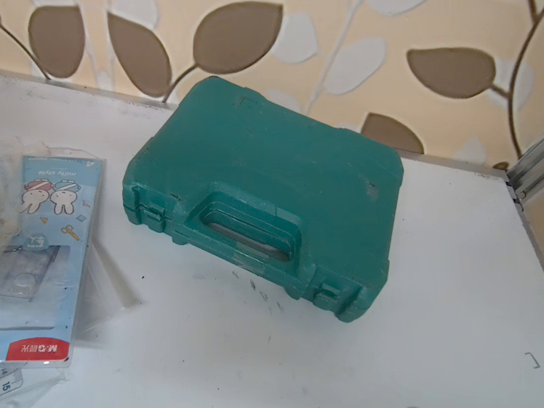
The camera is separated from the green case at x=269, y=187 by 30.8 cm.
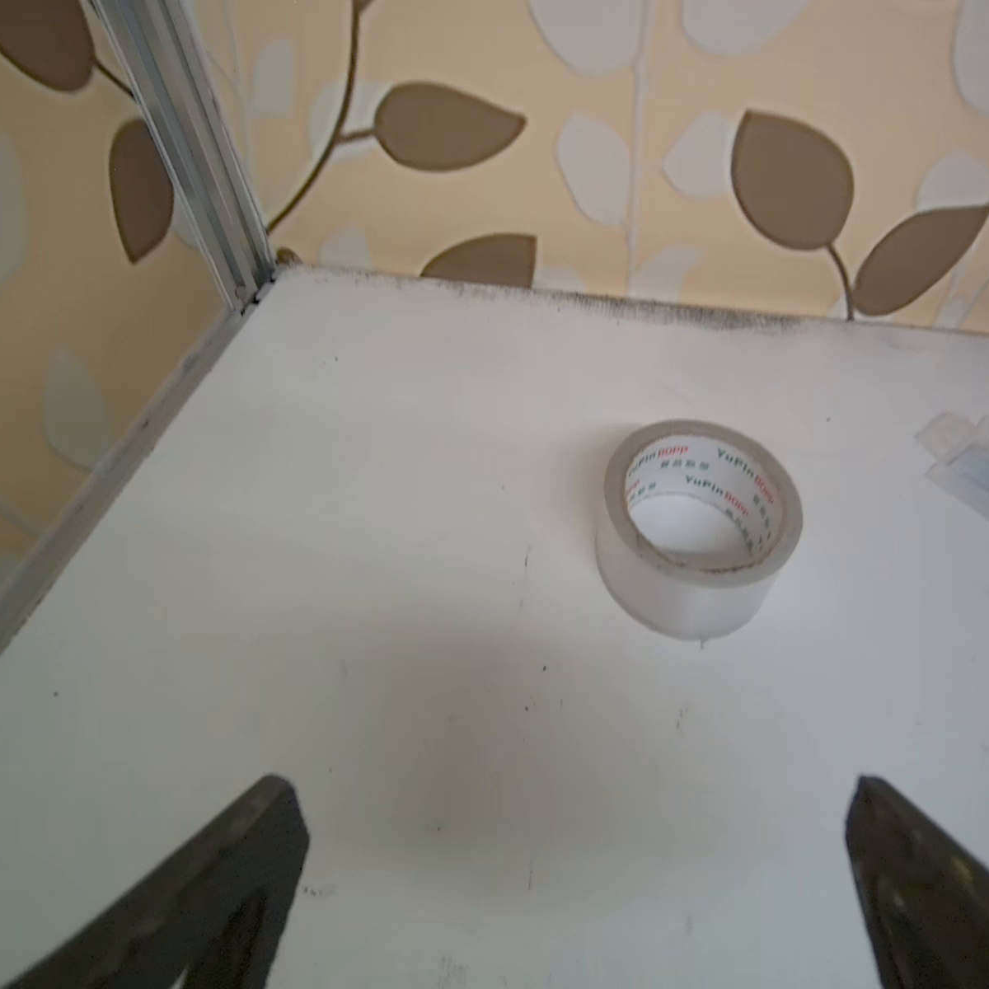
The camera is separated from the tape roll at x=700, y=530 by 31.5 cm.
